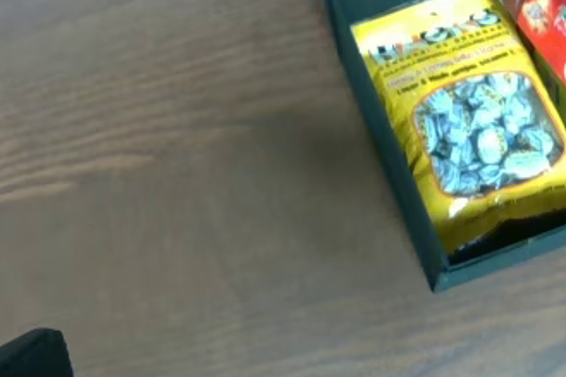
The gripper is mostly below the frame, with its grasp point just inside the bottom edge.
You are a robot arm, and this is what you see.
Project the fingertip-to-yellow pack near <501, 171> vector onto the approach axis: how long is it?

9.0 inches.

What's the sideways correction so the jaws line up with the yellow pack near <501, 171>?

Right: 4.2 inches.

